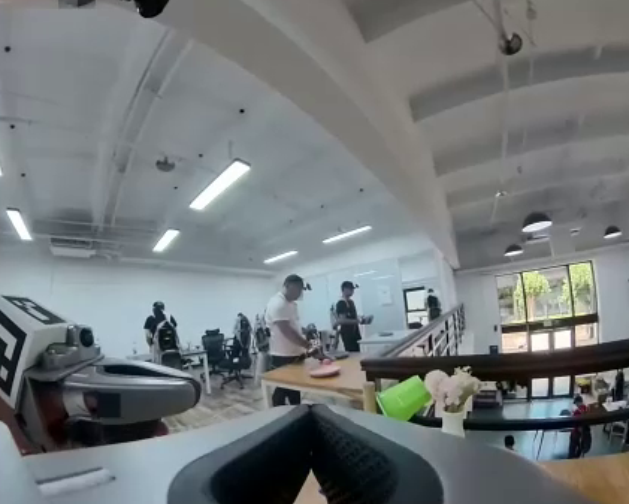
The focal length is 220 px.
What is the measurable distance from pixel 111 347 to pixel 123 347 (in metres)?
0.273

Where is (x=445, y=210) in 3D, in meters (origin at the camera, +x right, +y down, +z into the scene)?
(3.002, -1.035, 4.835)

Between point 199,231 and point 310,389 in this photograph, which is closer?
point 310,389

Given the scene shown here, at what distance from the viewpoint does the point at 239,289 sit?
6.338 meters

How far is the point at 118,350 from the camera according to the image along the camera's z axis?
12.315ft

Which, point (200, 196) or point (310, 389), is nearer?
point (310, 389)

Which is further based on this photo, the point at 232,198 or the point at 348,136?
the point at 232,198

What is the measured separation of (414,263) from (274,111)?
4.572m

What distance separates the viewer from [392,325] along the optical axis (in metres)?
5.059

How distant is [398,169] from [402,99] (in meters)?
1.921

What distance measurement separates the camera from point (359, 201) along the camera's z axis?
17.478 feet

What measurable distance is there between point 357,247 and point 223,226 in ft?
11.719

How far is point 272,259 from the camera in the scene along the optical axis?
6307mm

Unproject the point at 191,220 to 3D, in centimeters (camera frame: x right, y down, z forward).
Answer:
(-294.3, -82.7, 512.2)

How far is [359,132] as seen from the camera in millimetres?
1219

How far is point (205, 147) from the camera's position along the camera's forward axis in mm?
3055

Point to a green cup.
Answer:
[402,398]

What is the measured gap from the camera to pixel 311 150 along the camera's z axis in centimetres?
354.6
